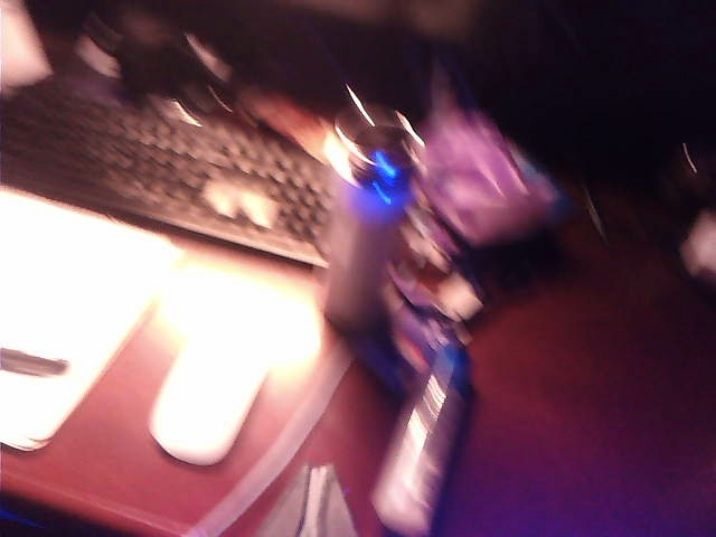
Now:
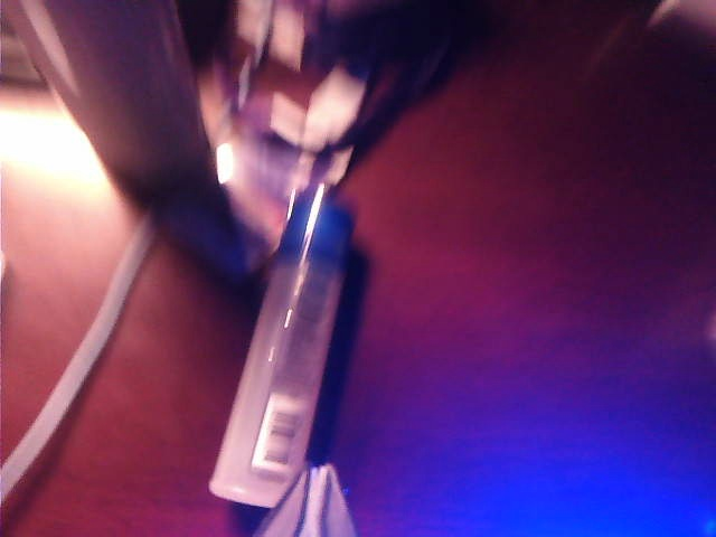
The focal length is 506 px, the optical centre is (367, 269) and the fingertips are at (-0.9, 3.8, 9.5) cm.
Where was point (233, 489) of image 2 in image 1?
[400, 512]
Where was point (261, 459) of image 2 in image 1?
[419, 497]
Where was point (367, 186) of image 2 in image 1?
[484, 350]
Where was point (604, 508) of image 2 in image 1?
out of view
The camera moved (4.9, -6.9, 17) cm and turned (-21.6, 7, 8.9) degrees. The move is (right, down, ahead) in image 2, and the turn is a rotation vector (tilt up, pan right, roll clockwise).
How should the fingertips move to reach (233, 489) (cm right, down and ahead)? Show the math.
Match in image 1: (400, 512)
Lens distortion: small
Without the rotation = (400, 512) rotated by (21.6, -7, -8.9) degrees = (357, 302)
Shift in y = 302 - 489 = -187 px
Pixels from centre = 302 - 269 = 33 px
Depth = (focal length · move down - pixels from centre · move ahead) / shift = (506 · (-6.9) - 33 · 17) / (-187) = (-3491.4 - 561) / (-187) = -4052.4 / (-187) = 21.7 cm
Right of the camera = (x - centre x) · depth / focal length = (233 - 367) · 21.7 / 506 = -5.7 cm
Down from the camera = (y - centre y) · depth / focal length = (489 - 269) · 21.7 / 506 = 9.4 cm
Offset = (right, down, depth) - fingertips = (-5.7, 9.4, 21.7) - (-0.9, 3.8, 9.5) = (-4.8, 5.6, 12.2) cm
If I closed now, would that point be between the fingertips? no
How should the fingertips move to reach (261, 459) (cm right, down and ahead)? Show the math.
Match in image 1: (419, 497)
Lens distortion: small
Without the rotation = (419, 497) rotated by (21.6, -7, -8.9) degrees = (372, 287)
Shift in y = 287 - 459 = -172 px
Pixels from centre = 287 - 269 = 18 px
Depth = (focal length · move down - pixels from centre · move ahead) / shift = (506 · (-6.9) - 18 · 17) / (-172) = (-3491.4 - 306) / (-172) = -3797.4 / (-172) = 22.1 cm
Right of the camera = (x - centre x) · depth / focal length = (261 - 367) · 22.1 / 506 = -4.6 cm
Down from the camera = (y - centre y) · depth / focal length = (459 - 269) · 22.1 / 506 = 8.3 cm
Offset = (right, down, depth) - fingertips = (-4.6, 8.3, 22.1) - (-0.9, 3.8, 9.5) = (-3.7, 4.5, 12.6) cm
If I closed now, would that point be between the fingertips? no
